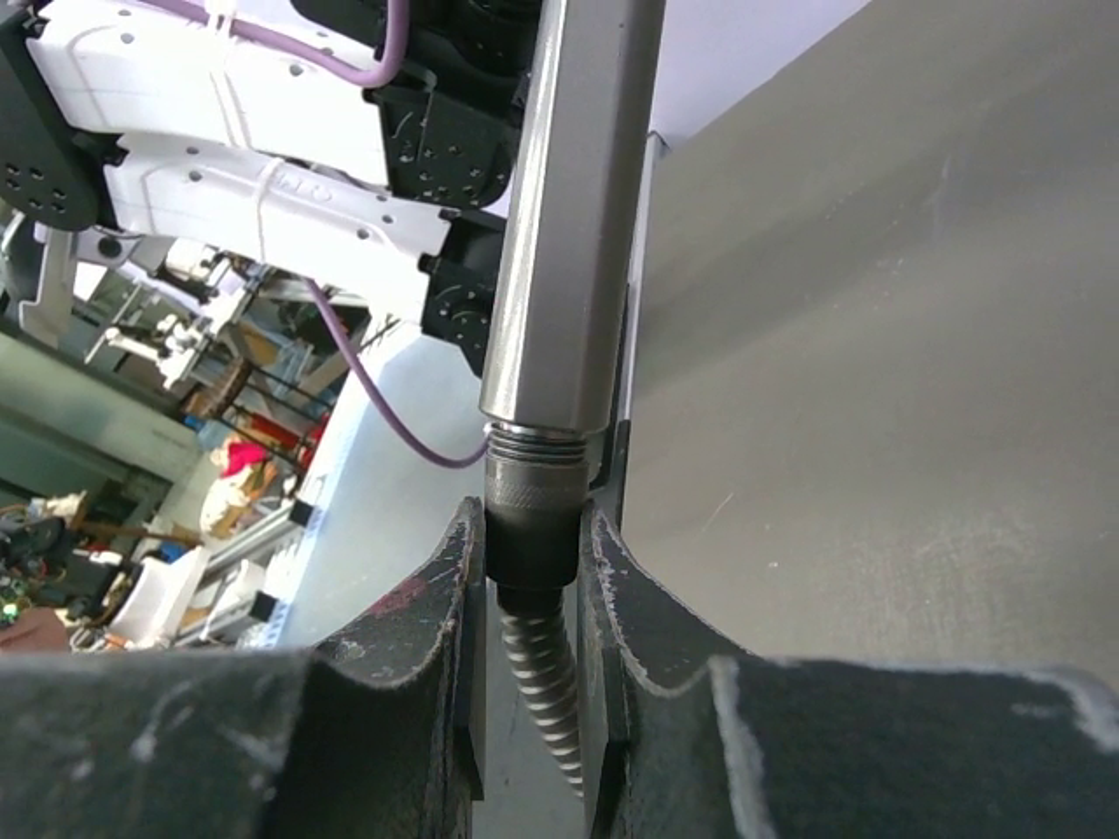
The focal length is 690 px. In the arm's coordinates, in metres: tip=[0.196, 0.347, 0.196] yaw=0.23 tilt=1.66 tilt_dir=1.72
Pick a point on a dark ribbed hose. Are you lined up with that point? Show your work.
Dark ribbed hose: at (535, 673)
Going straight down, the gripper lands at: (542, 518)
Error right in the image ≈ -0.010 m
Error up in the image ≈ -0.029 m
Image right, in the arm's axes = (cos(yaw), sin(yaw)) = (cos(0.23), sin(0.23)) = (0.974, 0.228)
Image up, in the arm's axes = (-sin(yaw), cos(yaw)) = (-0.228, 0.974)
Move = error right × image right + error up × image up = -0.010 × (0.974, 0.228) + (-0.029) × (-0.228, 0.974) = (-0.003, -0.031) m
Target = tip + move = (0.196, 0.347) + (-0.003, -0.031) = (0.193, 0.316) m
Distance to move = √((-0.003)² + (-0.031)²) = 0.031 m
Lined up (within 0.02 m)? 0.031 ≥ 0.02, so no
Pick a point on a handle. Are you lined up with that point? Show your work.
Handle: at (570, 212)
Going straight down, the gripper lands at: (542, 518)
Error right in the image ≈ 0.043 m
Error up in the image ≈ 0.027 m
Image right, in the arm's axes = (cos(yaw), sin(yaw)) = (cos(0.23), sin(0.23)) = (0.974, 0.228)
Image up, in the arm's axes = (-sin(yaw), cos(yaw)) = (-0.228, 0.974)
Move = error right × image right + error up × image up = 0.043 × (0.974, 0.228) + 0.027 × (-0.228, 0.974) = (0.036, 0.036) m
Target = tip + move = (0.196, 0.347) + (0.036, 0.036) = (0.232, 0.383) m
Distance to move = √(0.036² + 0.036²) = 0.051 m
Lined up (within 0.02 m)? 0.051 ≥ 0.02, so no
